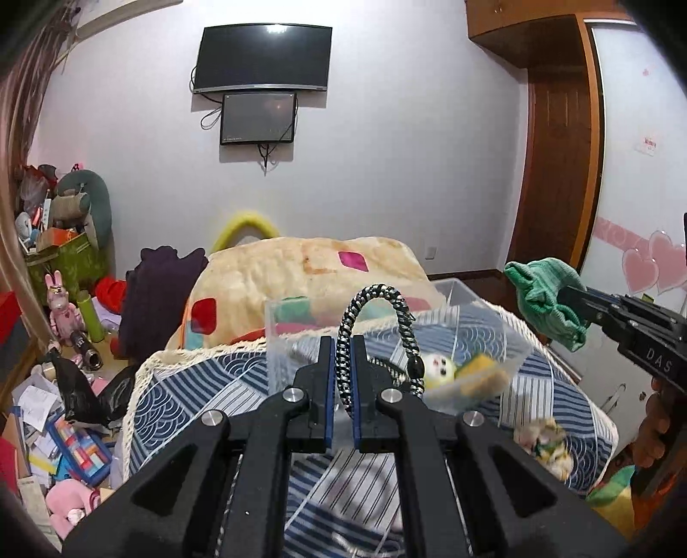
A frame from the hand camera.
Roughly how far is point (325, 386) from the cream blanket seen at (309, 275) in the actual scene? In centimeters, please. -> 60.7
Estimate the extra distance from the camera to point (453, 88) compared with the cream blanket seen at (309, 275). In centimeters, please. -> 67.5
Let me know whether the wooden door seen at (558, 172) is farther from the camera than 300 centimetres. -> no
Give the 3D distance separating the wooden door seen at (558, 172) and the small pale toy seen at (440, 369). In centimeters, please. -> 211.8
